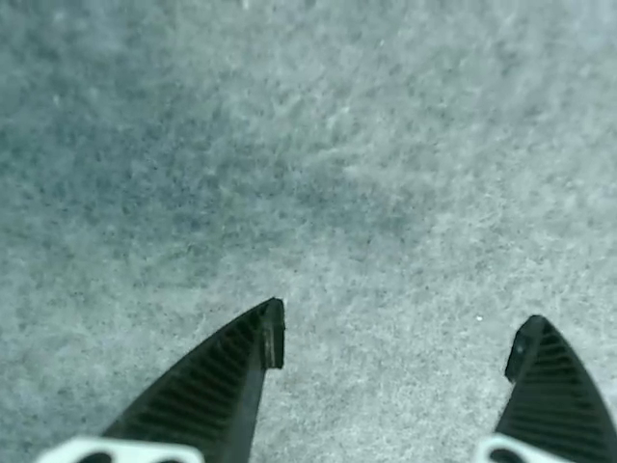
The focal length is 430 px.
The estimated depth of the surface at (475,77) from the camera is 5.6 inches.
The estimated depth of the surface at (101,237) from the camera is 5.9 inches.
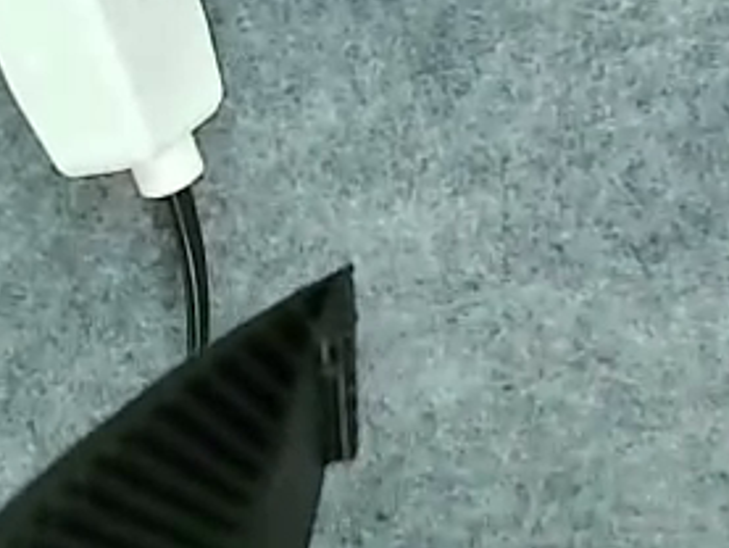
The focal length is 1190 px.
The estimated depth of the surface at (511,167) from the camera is 7.3 inches.
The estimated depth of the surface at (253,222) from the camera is 7.9 inches.
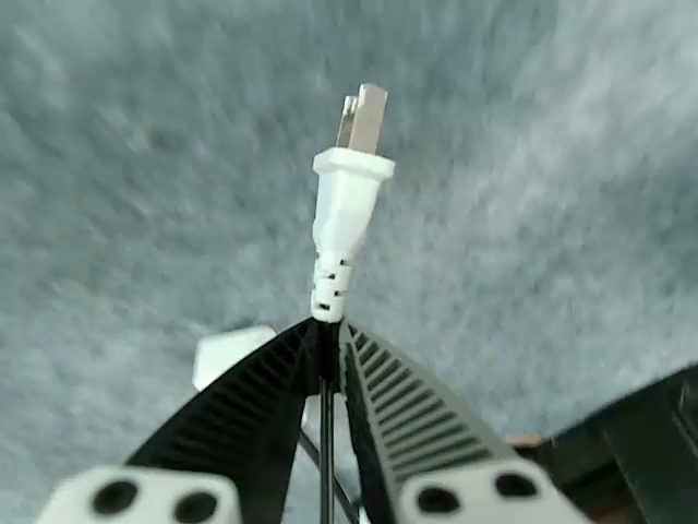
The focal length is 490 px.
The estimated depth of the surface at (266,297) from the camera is 7.2 inches.
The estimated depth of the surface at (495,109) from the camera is 5.5 inches.
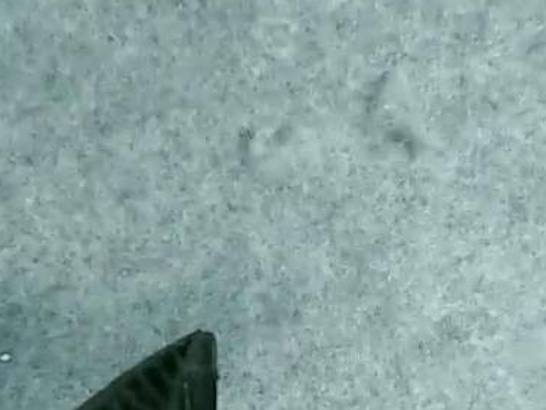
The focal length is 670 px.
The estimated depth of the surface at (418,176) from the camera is 7.3 inches.
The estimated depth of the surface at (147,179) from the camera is 6.9 inches.
